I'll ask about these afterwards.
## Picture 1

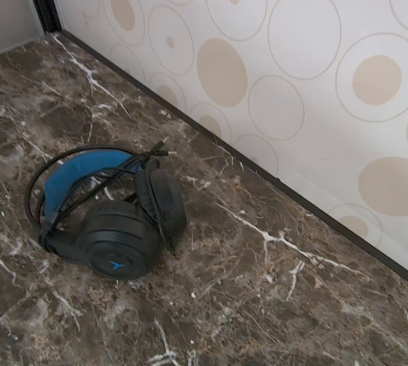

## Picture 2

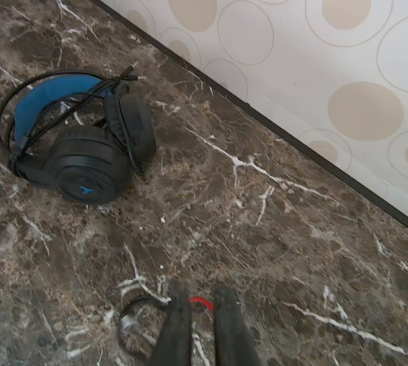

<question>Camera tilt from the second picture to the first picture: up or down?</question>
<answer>up</answer>
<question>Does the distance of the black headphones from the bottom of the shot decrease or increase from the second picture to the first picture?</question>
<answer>decrease</answer>
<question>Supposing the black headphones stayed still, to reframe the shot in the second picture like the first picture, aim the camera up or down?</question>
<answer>up</answer>
